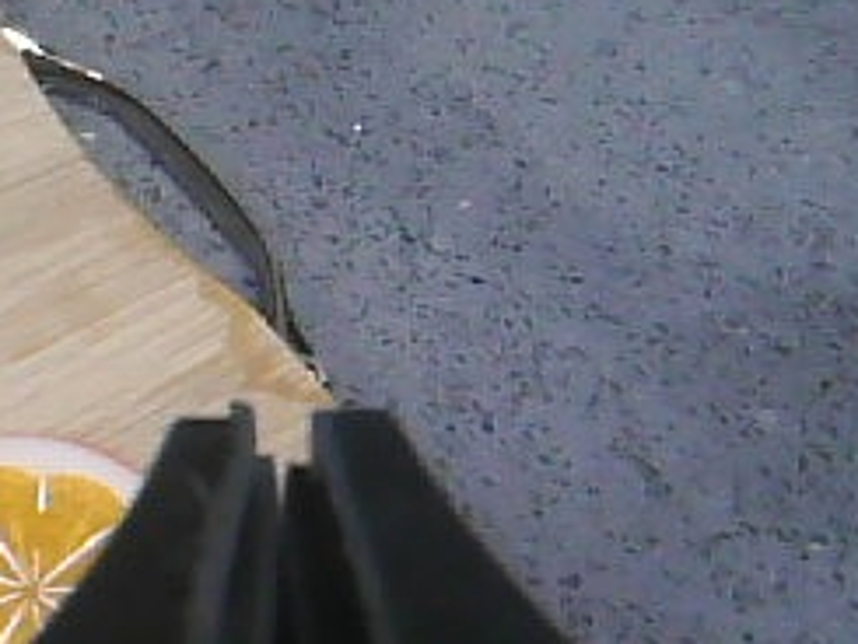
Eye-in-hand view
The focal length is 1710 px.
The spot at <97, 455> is 18 mm above the counter.
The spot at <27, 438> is 17 mm above the counter.
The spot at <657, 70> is 0 mm above the counter.
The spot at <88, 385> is 16 mm above the counter.
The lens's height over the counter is 255 mm.
